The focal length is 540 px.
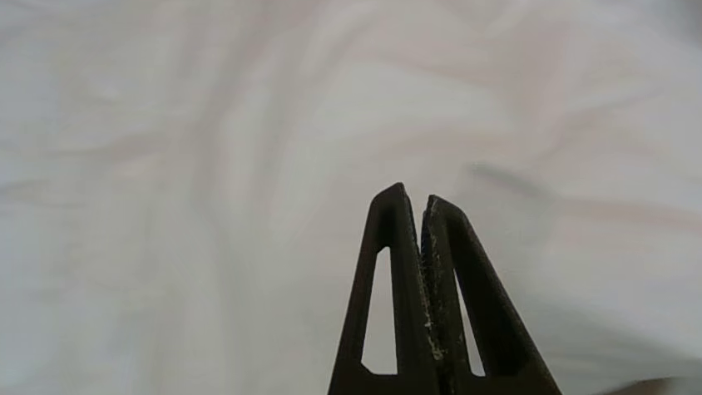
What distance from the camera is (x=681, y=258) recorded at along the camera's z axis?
0.370 m

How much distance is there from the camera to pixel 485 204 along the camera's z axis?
42.0 cm

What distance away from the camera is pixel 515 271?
15.09 inches

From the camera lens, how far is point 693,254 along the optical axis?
1.215 feet

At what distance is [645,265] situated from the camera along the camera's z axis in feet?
1.212
